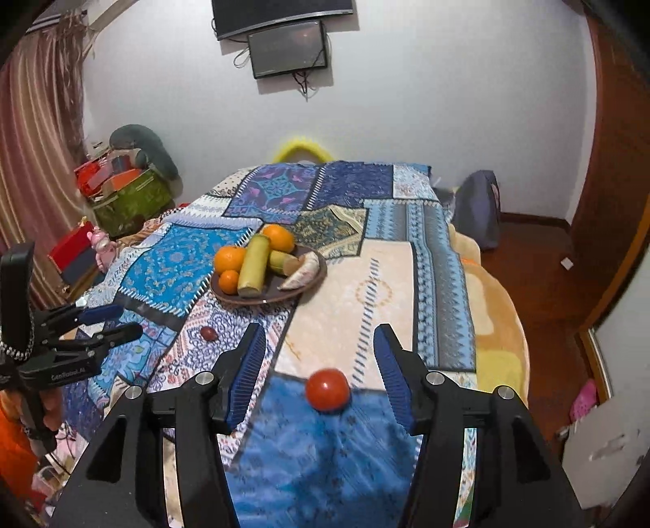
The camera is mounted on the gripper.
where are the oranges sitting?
they're on the brown plate, next to some other produce.

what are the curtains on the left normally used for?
they're used to cover a window and block light or give privacy.

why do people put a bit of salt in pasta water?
it seasons the pasta as it cooks.

The brown plate at column 313, row 280 closer than 20 cm to the lens? Return a boolean.
false

i need the depth for the red tomato at column 327, row 390
~22.9 cm

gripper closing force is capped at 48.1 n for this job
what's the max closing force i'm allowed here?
the closing force is capped at 48.1 n.

Looking at this photo, what's the depth of the grey bag at column 477, row 211?
~115.2 cm

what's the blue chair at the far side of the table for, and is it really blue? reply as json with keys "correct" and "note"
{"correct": false, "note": "the curved chair back at the far side is yellow, not blue"}

Distance from the red tomato at column 327, row 390 to the brown plate at column 313, row 280?
~17.0 cm

